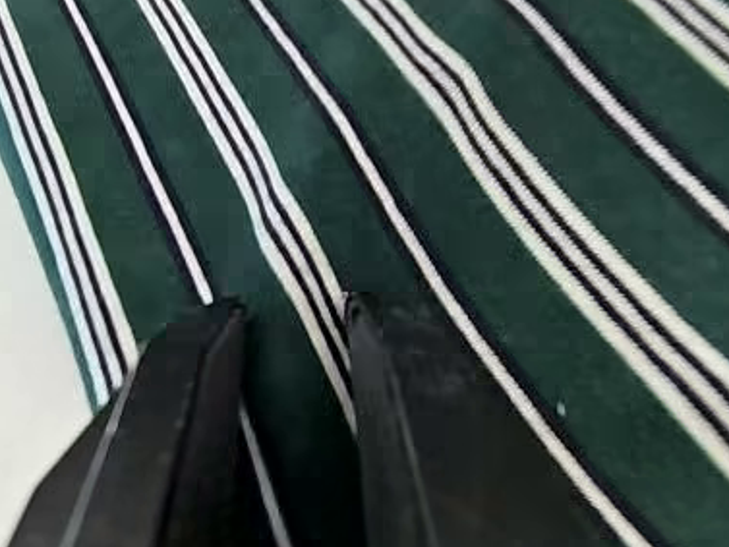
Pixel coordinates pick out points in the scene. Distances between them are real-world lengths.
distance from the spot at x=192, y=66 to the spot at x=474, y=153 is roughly 6 cm
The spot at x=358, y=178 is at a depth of 11 cm.
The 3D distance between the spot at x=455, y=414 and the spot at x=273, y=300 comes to 4 cm.
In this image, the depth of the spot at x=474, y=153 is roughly 11 cm.
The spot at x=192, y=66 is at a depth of 12 cm.
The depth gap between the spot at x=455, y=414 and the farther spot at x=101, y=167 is 5 cm.
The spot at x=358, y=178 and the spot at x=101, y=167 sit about 5 cm from each other.
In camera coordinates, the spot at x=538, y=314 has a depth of 10 cm.
